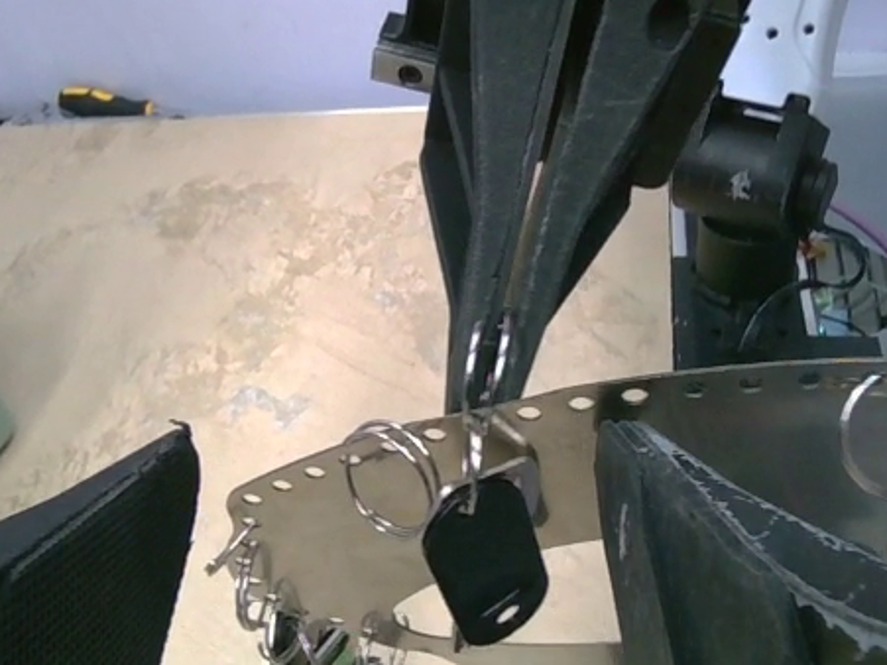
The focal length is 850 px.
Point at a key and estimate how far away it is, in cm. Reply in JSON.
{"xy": [484, 557], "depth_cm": 15.2}
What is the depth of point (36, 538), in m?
0.09
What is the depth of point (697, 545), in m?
0.10
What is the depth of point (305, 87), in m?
0.87
